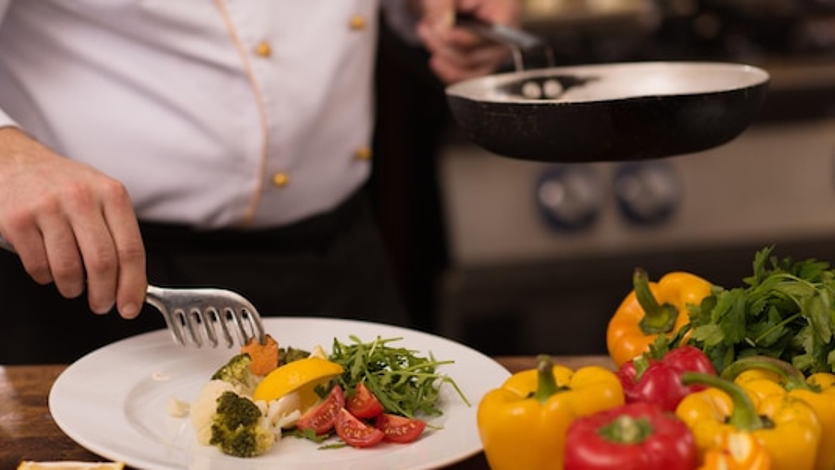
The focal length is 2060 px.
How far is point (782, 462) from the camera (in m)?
1.279
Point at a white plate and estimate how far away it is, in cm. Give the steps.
Pixel: (170, 445)
Endpoints: (52, 408), (475, 411)
Size in pixels = sqrt((475 - 52)^2 + (411 - 408)^2) = 423 px
Physical size ≈ 30.4 cm
Depth = focal length * physical size / size in pixels = 2060 * 30.4 / 423 = 148.0 cm
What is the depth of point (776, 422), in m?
1.291
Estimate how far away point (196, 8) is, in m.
1.722
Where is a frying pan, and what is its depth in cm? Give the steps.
Pixel: (605, 106)
Endpoints: (450, 106), (758, 106)
Size in pixels = 758 - 450 = 308 px
Physical size ≈ 22.4 cm
Depth = focal length * physical size / size in pixels = 2060 * 22.4 / 308 = 149.8 cm
